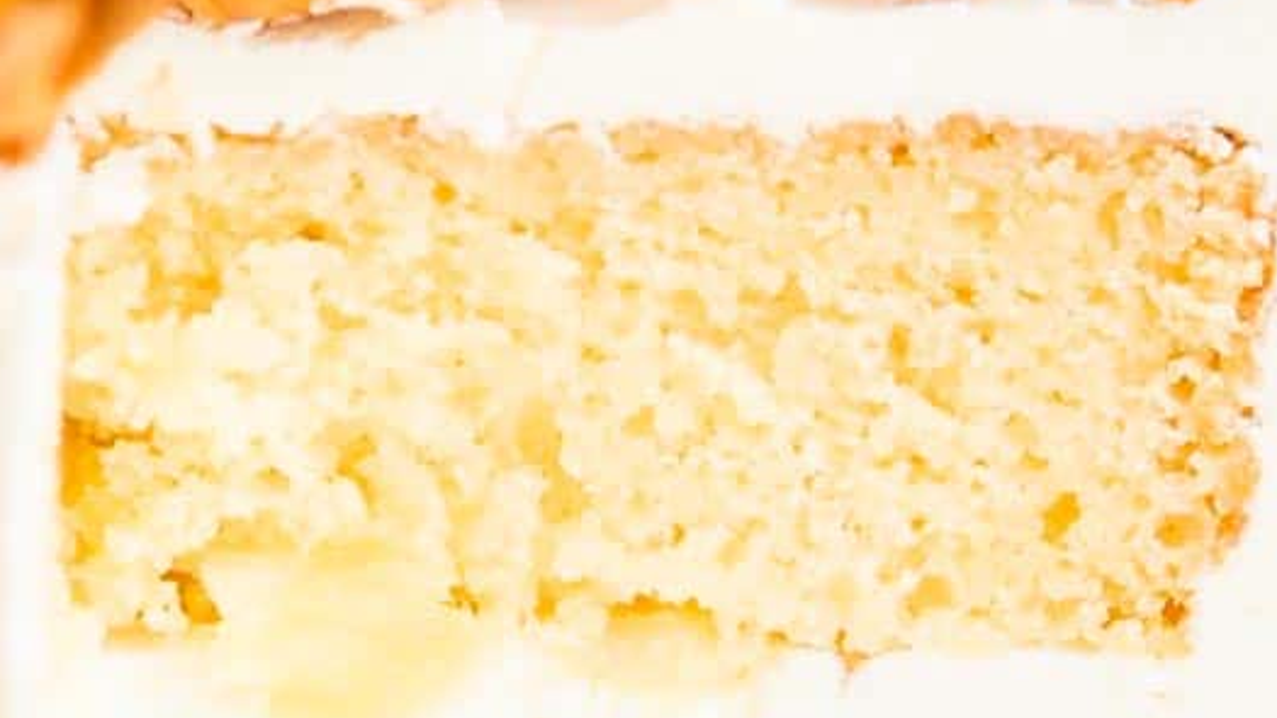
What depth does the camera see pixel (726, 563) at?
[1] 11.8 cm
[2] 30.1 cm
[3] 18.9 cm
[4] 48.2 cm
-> 4
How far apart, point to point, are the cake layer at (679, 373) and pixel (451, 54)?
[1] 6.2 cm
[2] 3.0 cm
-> 2
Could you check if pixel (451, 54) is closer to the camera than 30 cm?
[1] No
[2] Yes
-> 1
